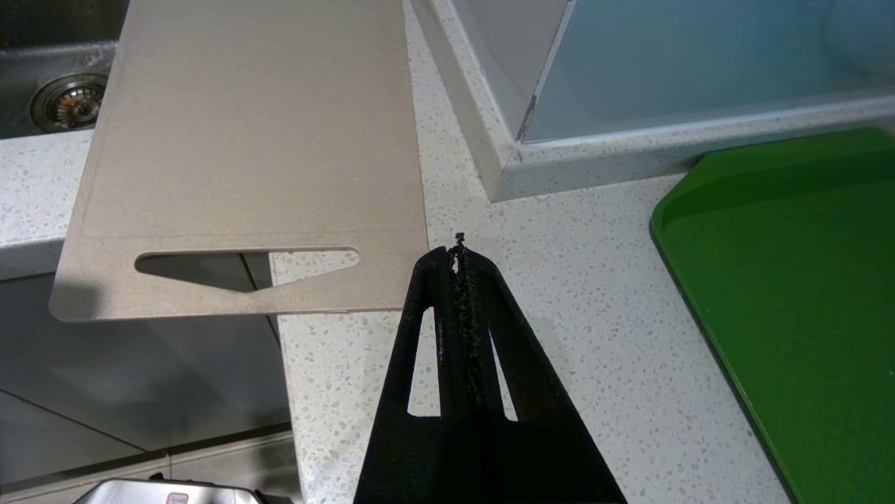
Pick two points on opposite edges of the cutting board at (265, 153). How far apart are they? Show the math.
Physical span ≈ 24.9 cm
Edges: (86, 161), (416, 148)
Span in the image = √((416 − 86)² + (161 − 148)²) = 330 px
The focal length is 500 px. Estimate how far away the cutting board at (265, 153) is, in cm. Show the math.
Depth = focal length × physical span / span in the image = 500 × 24.9 / 330 = 37.7 cm
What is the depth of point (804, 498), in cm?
28.6
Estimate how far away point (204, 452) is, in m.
1.05
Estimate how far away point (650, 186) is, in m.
0.40
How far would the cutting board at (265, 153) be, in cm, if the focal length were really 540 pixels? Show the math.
Depth = focal length × physical span / span in the image = 540 × 24.9 / 330 = 40.7 cm
